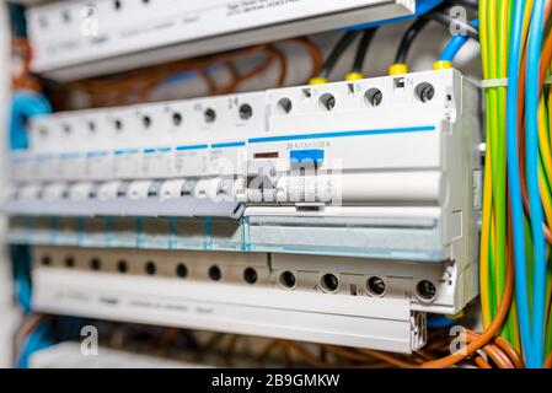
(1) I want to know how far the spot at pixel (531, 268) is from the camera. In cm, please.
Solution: ~27.3 cm
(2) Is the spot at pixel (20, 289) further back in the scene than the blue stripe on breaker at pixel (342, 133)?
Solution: yes
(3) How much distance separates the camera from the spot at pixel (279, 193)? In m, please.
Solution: ~0.272 m
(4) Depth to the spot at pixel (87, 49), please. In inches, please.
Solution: ~13.3 in
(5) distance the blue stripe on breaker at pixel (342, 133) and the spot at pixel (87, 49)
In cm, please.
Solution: ~13.6 cm
